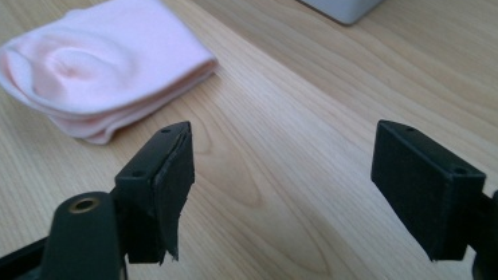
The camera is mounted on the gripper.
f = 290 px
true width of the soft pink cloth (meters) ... 0.092
